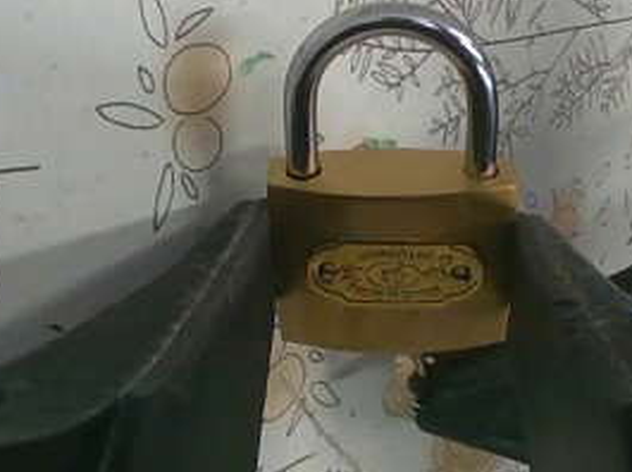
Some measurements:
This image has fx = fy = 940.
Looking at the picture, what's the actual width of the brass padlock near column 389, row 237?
Roughly 3.6 cm.
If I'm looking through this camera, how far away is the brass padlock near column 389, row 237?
It's about 13.6 cm away.
